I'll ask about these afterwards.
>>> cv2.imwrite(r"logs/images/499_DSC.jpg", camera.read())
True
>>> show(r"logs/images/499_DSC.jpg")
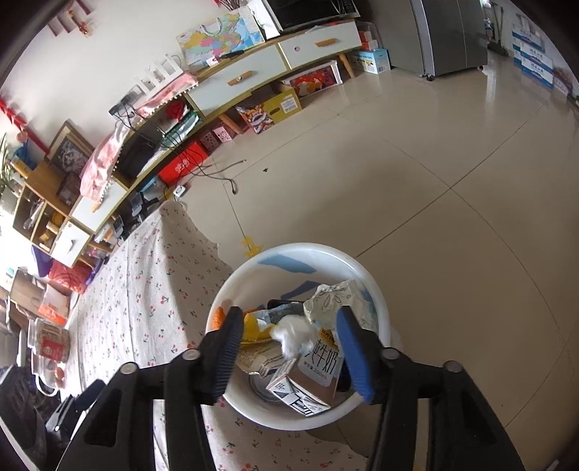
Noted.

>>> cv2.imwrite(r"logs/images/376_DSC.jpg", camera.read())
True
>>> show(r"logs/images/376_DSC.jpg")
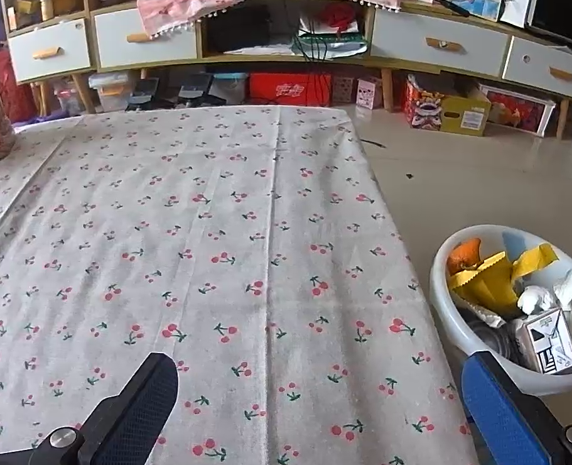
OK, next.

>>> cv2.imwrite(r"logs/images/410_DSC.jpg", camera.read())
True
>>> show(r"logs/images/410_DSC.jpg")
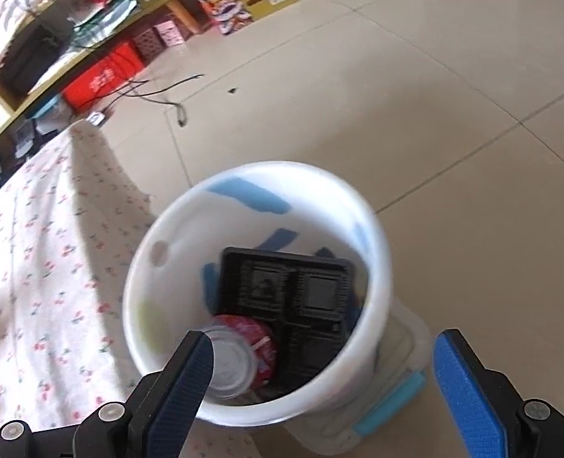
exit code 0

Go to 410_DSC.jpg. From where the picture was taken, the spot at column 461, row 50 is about 719 millimetres away.
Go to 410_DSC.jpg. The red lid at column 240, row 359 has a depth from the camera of 245 millimetres.
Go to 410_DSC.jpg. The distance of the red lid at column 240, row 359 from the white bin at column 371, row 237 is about 120 millimetres.
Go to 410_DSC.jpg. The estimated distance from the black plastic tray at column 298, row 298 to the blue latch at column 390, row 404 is 147 millimetres.
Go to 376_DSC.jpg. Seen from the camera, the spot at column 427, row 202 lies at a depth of 903 millimetres.
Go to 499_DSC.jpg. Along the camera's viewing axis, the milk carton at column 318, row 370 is 160 millimetres out.
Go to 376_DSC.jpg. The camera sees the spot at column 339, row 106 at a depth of 1318 millimetres.
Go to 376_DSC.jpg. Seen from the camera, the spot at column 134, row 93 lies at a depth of 1177 millimetres.
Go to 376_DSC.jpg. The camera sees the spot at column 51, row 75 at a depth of 1166 millimetres.
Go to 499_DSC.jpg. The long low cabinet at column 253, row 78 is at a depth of 875 millimetres.
